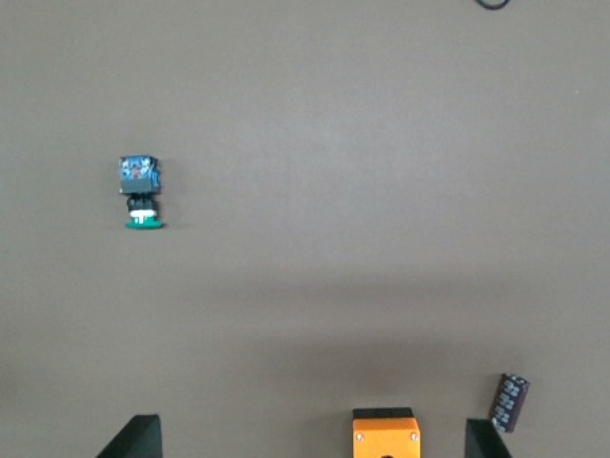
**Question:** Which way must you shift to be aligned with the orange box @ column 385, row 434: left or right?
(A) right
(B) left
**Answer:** A

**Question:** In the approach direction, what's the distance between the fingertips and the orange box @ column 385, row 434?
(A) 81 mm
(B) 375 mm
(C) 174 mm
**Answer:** B

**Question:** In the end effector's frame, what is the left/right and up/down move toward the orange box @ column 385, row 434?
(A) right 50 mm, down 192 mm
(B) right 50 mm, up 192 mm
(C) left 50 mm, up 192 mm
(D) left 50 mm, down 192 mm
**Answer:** A

